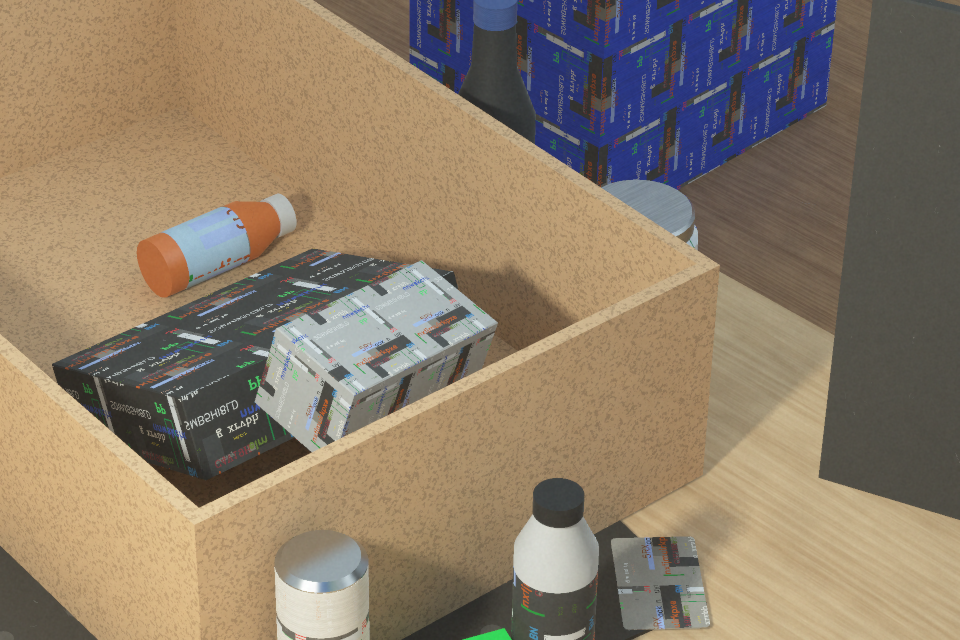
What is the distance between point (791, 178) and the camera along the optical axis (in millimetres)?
3301

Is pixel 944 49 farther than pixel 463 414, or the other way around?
pixel 463 414

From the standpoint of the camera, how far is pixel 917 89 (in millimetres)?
1429

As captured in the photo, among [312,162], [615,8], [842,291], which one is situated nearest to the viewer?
[842,291]

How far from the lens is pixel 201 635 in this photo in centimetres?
157.1

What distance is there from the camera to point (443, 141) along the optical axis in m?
1.907

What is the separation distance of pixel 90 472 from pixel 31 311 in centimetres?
37.9

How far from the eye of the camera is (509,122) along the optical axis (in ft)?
6.268

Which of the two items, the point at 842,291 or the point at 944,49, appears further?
the point at 842,291

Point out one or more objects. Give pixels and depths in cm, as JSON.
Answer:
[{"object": "box", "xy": [372, 355], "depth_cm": 166.3}, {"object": "bottle", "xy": [212, 243], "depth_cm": 197.0}]

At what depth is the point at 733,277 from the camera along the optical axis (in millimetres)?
3134

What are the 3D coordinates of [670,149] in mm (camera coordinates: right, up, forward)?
(222, 199, 3221)

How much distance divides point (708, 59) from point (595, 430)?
60.11 inches

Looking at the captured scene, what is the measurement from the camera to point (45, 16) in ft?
6.739

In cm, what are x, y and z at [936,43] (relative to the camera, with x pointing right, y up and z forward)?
(23.3, 14.1, 140.9)

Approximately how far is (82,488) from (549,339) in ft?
0.958

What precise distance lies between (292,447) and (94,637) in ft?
0.706

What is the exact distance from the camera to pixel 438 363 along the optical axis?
1.691 metres
